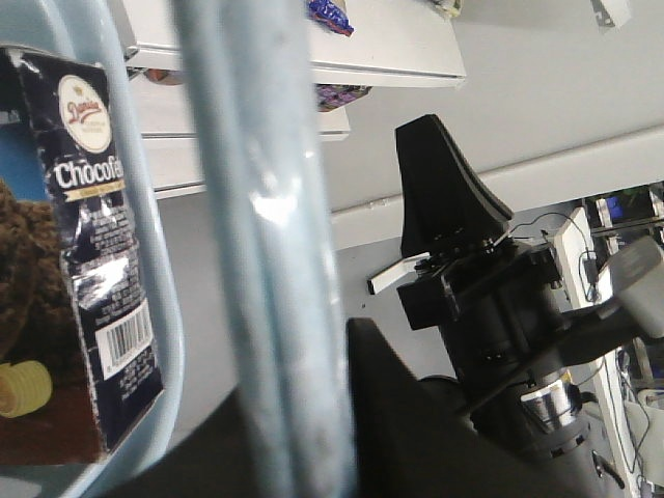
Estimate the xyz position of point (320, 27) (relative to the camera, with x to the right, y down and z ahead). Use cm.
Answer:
(0.0, -24.8, 64.3)

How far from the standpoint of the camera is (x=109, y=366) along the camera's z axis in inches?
7.35

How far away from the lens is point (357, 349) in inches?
3.68

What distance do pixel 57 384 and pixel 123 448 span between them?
4.7 centimetres

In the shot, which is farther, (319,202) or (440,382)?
(440,382)

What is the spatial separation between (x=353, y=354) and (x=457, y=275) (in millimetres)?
183

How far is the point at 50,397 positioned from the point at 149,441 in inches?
2.00

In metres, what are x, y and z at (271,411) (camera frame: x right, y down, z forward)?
(-0.006, 0.023, 0.064)

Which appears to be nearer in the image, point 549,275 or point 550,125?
point 549,275

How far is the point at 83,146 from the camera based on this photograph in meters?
0.184

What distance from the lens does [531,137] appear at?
102.2 cm

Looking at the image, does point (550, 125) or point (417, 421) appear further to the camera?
point (550, 125)

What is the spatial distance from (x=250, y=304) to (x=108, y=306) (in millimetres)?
150

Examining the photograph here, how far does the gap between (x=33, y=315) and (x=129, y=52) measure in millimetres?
327

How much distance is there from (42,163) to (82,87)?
0.037 m

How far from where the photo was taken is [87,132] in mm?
187

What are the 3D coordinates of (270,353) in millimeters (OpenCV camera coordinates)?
(-6, 15, 60)

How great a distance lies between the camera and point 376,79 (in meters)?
0.747

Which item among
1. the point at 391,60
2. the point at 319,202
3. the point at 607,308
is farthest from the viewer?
the point at 391,60

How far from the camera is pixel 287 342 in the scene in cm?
6.1

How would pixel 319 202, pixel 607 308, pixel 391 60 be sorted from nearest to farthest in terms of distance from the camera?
pixel 319 202, pixel 607 308, pixel 391 60

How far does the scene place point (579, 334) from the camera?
0.851 ft

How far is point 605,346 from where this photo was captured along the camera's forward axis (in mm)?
258
